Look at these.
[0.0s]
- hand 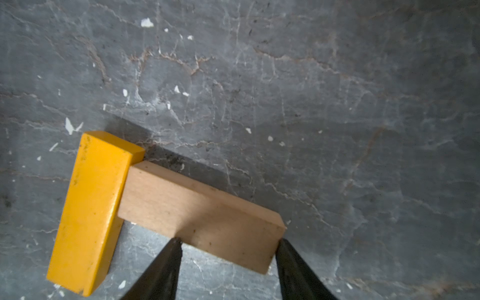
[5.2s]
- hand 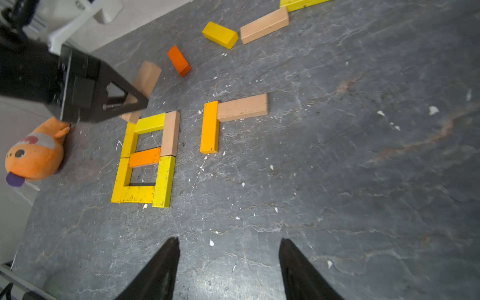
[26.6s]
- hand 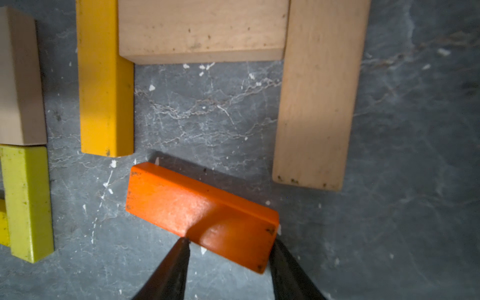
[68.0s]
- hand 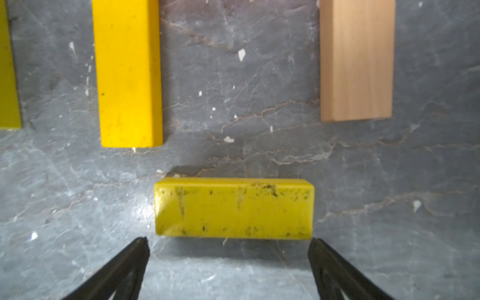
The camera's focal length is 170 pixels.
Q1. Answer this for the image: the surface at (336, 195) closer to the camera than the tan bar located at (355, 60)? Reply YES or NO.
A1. NO

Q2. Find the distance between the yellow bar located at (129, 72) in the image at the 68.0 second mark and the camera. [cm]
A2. 8.9 cm

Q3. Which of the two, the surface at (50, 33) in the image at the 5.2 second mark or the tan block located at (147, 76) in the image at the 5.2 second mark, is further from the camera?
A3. the tan block located at (147, 76) in the image at the 5.2 second mark

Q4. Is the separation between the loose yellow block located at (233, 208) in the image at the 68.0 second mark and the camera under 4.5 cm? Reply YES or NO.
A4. NO

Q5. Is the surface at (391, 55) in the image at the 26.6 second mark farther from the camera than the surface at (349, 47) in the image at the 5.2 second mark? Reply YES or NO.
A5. NO

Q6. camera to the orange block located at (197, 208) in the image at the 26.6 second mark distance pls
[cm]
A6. 9.0 cm

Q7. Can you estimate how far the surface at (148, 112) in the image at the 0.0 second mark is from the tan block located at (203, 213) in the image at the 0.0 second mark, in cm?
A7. 6.5 cm

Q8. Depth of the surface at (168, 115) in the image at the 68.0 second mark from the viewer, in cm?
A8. 10.5 cm

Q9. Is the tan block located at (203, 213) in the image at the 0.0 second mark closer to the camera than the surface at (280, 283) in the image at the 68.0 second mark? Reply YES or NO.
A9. YES

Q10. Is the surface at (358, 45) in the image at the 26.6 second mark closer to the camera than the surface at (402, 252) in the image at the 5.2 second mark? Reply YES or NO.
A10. YES

